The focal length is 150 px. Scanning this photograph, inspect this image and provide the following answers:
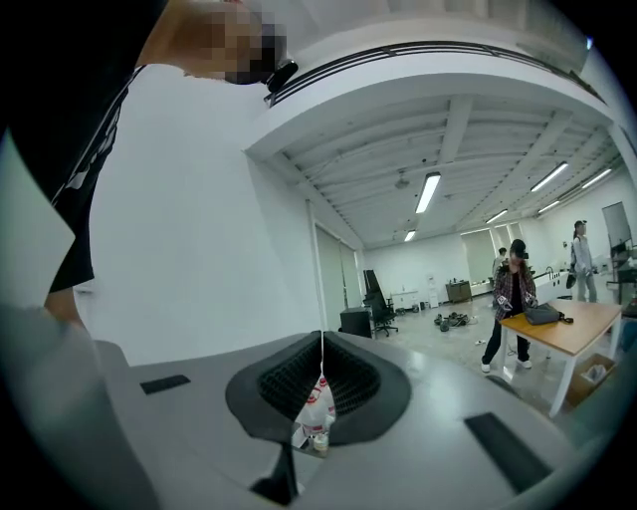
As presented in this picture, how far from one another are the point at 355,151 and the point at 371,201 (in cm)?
133.0

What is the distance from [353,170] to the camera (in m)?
1.841

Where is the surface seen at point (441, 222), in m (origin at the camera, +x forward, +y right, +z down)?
(3.995, 3.778, -1.101)

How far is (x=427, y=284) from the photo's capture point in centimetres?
440.0

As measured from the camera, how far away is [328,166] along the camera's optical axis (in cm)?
173.3

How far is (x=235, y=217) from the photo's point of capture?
3.070 feet

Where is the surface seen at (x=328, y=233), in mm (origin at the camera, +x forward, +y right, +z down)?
(3188, 127, -504)

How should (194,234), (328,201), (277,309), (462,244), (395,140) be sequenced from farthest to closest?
(462,244) > (328,201) > (395,140) > (277,309) > (194,234)

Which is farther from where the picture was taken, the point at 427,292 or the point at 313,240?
the point at 427,292

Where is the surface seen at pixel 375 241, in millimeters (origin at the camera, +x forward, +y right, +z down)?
(4863, 1771, -520)

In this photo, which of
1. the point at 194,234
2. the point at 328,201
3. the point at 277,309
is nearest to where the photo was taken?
the point at 194,234

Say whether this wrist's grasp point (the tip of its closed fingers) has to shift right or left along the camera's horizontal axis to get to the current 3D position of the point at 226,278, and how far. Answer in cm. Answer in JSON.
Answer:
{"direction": "left", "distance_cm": 57.4}

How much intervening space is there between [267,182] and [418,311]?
5.651 meters

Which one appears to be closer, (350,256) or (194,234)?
(194,234)

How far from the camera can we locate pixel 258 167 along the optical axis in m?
1.204

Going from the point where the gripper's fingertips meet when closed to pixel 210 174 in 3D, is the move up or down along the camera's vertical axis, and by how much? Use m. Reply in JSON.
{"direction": "up", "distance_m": 0.589}

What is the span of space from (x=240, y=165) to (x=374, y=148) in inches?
56.75

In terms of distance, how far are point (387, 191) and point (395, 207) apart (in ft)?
2.434

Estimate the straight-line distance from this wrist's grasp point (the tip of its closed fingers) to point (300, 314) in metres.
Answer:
1.438

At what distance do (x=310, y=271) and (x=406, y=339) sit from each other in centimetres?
277.9

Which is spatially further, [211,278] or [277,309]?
[277,309]

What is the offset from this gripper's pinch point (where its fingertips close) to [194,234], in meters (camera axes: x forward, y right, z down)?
(0.553, -0.688, -0.175)

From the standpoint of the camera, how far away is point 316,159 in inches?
62.86

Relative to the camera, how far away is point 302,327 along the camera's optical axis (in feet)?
4.602

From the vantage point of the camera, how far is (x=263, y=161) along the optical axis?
1.258 meters

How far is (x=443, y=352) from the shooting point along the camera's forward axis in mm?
1873

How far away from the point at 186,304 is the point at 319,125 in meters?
1.456
